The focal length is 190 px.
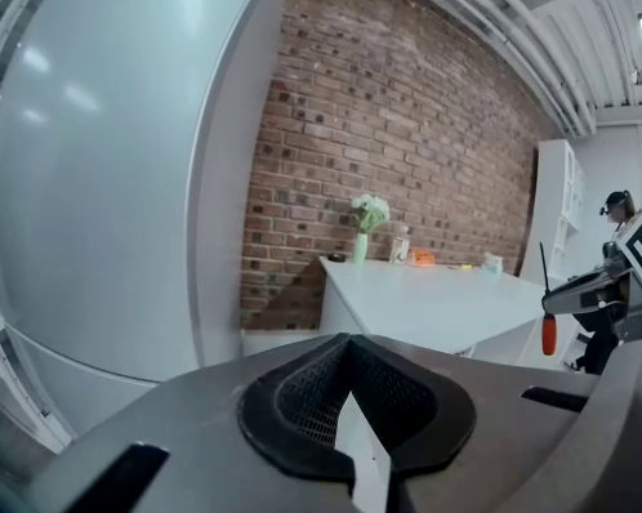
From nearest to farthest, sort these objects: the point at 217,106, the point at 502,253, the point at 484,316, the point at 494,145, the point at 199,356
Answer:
1. the point at 217,106
2. the point at 199,356
3. the point at 484,316
4. the point at 494,145
5. the point at 502,253

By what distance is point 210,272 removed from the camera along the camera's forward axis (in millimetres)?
313

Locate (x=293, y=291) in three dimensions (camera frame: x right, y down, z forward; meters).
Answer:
(-0.126, 0.161, 0.883)

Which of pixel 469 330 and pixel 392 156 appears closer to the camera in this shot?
pixel 469 330

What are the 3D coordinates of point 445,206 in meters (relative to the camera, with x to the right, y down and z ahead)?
(0.689, -0.271, 0.932)

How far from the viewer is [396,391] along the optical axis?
6.8cm

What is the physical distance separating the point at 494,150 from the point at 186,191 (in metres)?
1.62

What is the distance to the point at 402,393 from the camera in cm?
6.5

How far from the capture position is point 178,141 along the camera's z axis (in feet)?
0.52

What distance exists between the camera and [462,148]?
2.808 ft

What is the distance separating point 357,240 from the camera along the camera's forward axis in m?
0.77

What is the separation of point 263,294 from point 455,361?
861 mm

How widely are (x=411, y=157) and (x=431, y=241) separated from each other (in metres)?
0.47

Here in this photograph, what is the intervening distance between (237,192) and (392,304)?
0.50 m

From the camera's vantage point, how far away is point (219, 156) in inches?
10.32

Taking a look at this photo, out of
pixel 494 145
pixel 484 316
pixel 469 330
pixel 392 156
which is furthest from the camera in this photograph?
pixel 494 145

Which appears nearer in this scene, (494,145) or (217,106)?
(217,106)

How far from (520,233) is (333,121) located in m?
1.75

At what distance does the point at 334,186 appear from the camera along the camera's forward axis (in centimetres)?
79.2

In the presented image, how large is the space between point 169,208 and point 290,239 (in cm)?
64.5

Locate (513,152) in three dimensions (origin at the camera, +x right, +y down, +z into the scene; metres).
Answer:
(1.455, -0.777, 0.943)

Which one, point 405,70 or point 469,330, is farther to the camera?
point 405,70

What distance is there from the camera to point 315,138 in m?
0.72
